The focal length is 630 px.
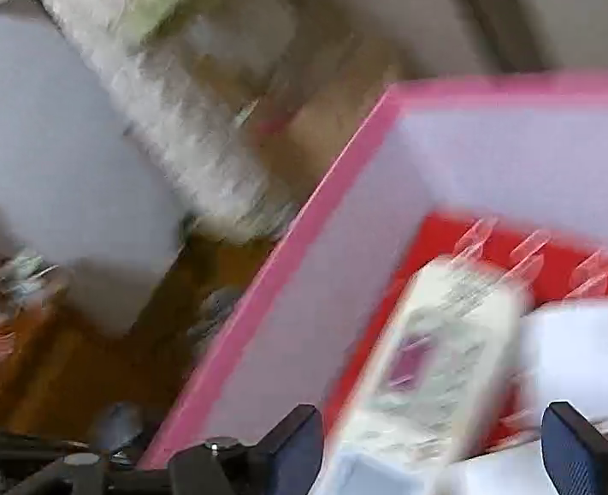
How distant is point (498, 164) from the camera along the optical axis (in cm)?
32.3

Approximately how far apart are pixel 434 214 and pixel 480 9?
92.2 centimetres

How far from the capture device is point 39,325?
1078 mm

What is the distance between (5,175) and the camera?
4.454 ft

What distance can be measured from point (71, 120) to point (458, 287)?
4.509ft

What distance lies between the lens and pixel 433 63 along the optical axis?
1282mm

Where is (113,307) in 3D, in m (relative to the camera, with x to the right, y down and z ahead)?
(-0.496, 0.146, 1.595)

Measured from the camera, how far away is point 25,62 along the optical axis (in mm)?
1352

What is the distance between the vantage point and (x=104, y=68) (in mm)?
785

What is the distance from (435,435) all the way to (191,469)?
0.612 ft

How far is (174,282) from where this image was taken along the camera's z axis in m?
1.709

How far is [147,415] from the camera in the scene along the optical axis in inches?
44.06

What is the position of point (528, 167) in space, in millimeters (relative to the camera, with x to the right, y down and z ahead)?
(113, -42, 310)

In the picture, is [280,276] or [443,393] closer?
[443,393]

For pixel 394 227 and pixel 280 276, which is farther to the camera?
pixel 394 227

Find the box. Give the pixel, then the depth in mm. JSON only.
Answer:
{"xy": [301, 271], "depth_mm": 300}

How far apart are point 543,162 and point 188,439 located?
0.213 m

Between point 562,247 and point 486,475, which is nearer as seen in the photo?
point 486,475
